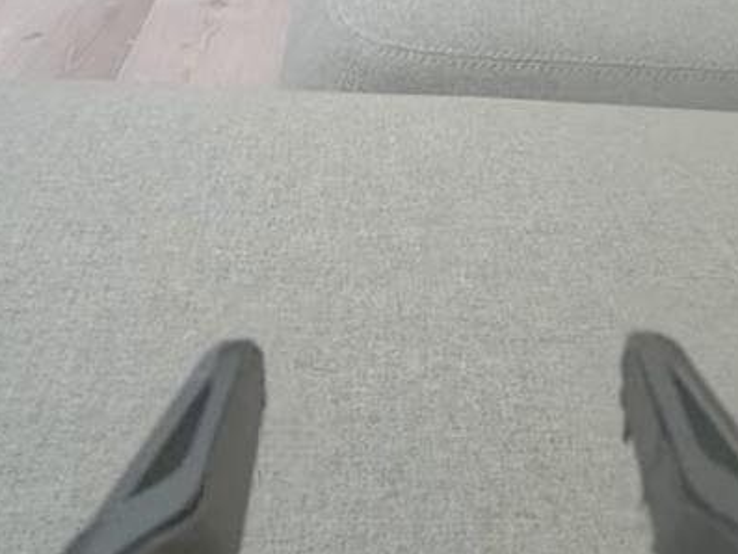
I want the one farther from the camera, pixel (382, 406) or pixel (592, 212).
pixel (592, 212)
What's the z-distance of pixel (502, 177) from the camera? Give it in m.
0.365 m
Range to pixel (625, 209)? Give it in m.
0.346 m
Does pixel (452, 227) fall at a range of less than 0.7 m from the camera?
yes
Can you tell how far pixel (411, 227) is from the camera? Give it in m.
0.330 m
